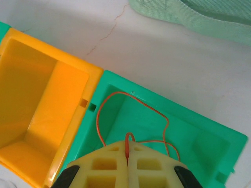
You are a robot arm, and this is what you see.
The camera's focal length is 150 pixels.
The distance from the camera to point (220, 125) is 11.1 cm.
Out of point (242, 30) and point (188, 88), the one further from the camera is point (188, 88).
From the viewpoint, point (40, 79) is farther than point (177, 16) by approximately 5.3 cm.
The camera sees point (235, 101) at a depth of 17.8 cm.
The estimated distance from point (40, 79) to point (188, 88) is 20.3 cm.
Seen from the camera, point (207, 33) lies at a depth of 16.3 cm.
